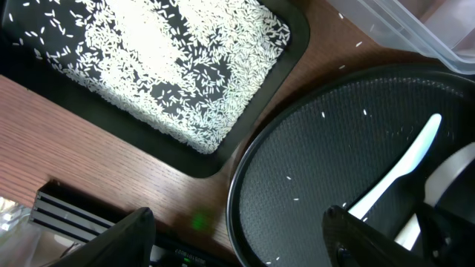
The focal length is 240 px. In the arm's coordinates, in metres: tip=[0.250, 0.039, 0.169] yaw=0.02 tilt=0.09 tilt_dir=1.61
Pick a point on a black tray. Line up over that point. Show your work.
Black tray: pixel (27, 70)
Where the gripper would land: (238, 106)
Gap right in the picture ≈ -0.212 m
Gap up in the picture ≈ 0.038 m
Picture right, in the arm's axes = (cos(yaw), sin(yaw)) = (cos(0.02), sin(0.02)) = (1.000, 0.020)
Picture up, in the arm's axes = (-sin(yaw), cos(yaw)) = (-0.020, 1.000)
Move = gap right × picture right + gap up × picture up = -0.212 × (1.000, 0.020) + 0.038 × (-0.020, 1.000) = (-0.213, 0.034) m
Goal = tip + move = (0.250, 0.039) + (-0.213, 0.034) = (0.037, 0.073) m
Distance to move = √((-0.213)² + 0.034²) = 0.216 m
Lined up to begin with (within 0.02 m)? 0.216 ≥ 0.02, so no
